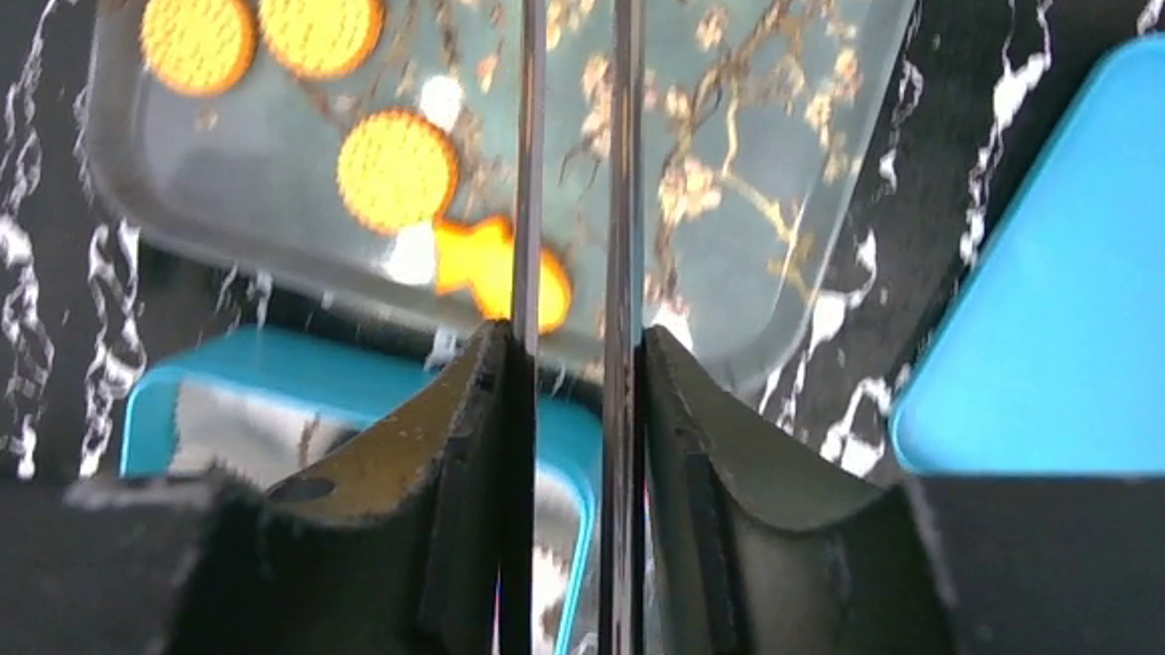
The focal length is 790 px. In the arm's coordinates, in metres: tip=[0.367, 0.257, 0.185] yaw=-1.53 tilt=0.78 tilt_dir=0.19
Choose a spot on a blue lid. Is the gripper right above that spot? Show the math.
Blue lid: at (1071, 362)
Going straight down, the gripper lands at: (647, 242)
Gap right in the image ≈ 0.164 m
Gap up in the image ≈ -0.047 m
Image right, in the arm's axes = (cos(yaw), sin(yaw)) = (cos(-1.53), sin(-1.53)) = (0.041, -0.999)
Image up, in the arm's axes = (-sin(yaw), cos(yaw)) = (0.999, 0.041)
Move = gap right × image right + gap up × image up = 0.164 × (0.041, -0.999) + (-0.047) × (0.999, 0.041) = (-0.040, -0.166) m
New position = tip + move = (0.367, 0.257) + (-0.040, -0.166) = (0.327, 0.091) m
Distance to move = √((-0.040)² + (-0.166)²) = 0.171 m
Lined up (within 0.02 m)? 0.171 ≥ 0.02, so no
